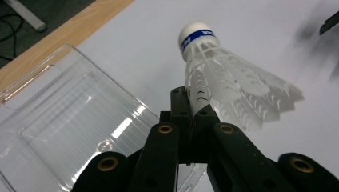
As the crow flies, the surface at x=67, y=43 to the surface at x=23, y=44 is 44 inches.
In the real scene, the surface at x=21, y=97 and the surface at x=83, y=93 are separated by 4 inches, point to point.
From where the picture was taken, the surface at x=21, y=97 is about 12 inches away.
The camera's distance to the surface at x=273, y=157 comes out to 10 inches.
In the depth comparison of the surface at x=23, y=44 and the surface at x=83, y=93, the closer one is the surface at x=83, y=93.
